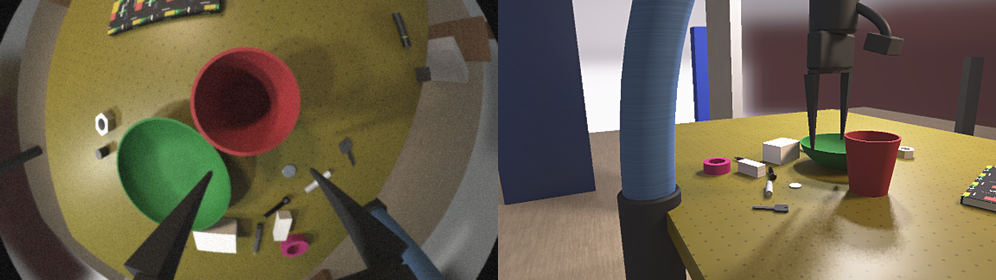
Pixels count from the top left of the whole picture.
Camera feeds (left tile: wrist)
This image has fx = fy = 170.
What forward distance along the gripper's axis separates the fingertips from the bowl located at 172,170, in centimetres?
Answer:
6.0 centimetres
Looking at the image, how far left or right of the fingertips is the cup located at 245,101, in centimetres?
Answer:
1.7 centimetres left
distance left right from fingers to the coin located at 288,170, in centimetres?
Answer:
4.3 centimetres right
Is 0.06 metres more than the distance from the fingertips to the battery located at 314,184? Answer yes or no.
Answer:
no
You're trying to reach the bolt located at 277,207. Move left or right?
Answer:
right
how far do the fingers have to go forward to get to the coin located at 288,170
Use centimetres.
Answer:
6.5 centimetres
